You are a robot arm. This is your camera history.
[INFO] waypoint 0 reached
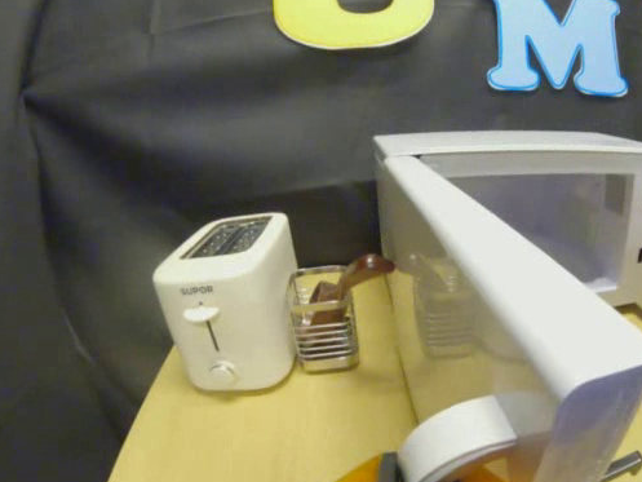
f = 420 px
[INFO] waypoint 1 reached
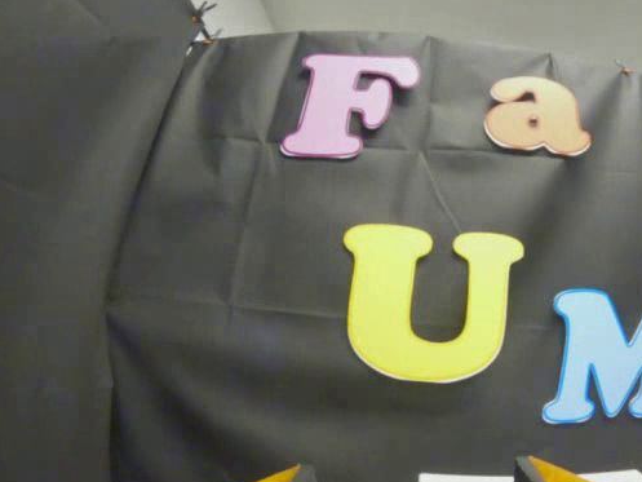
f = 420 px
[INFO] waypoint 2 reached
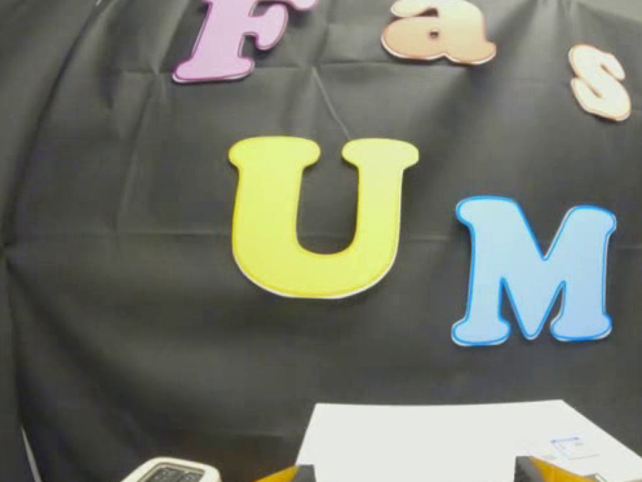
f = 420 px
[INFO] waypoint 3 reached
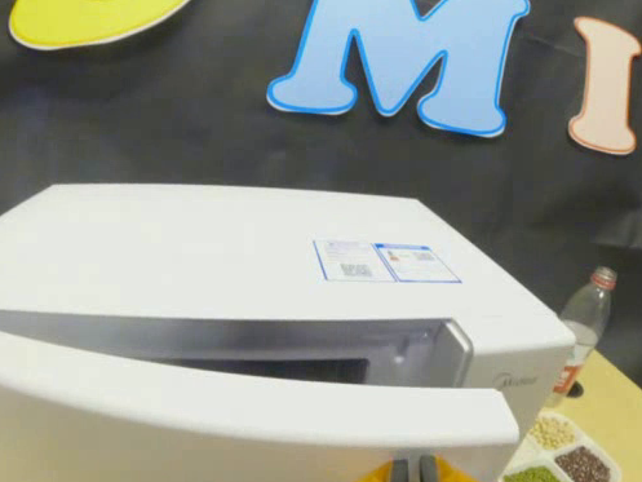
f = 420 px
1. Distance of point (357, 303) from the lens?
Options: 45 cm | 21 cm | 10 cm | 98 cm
21 cm
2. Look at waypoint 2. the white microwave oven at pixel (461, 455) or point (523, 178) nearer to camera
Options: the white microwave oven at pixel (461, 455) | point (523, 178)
the white microwave oven at pixel (461, 455)
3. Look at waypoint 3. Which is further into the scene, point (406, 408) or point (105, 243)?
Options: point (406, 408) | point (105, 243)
point (105, 243)
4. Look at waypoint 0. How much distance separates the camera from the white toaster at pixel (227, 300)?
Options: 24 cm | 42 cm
42 cm
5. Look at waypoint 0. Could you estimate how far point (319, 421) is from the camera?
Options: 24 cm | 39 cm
39 cm
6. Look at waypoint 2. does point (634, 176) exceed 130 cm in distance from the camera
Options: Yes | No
No
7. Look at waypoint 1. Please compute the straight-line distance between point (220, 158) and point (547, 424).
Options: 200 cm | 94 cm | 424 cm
94 cm
